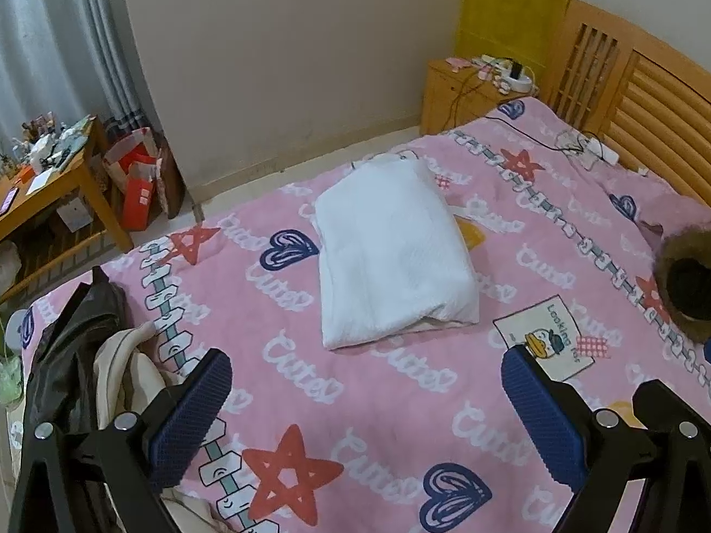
Not the length, the width: how wide is the white garment? A rough figure will do.
272 mm
How far is the pink bedspread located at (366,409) located from the nightstand located at (475,87)? A rough figure will do.
1247 mm
Which one is closer to the lens, the nightstand or the white garment, in this image?
The white garment
How far does the pink bedspread lie from the point of view of this shot? A rough figure will do.
489 mm
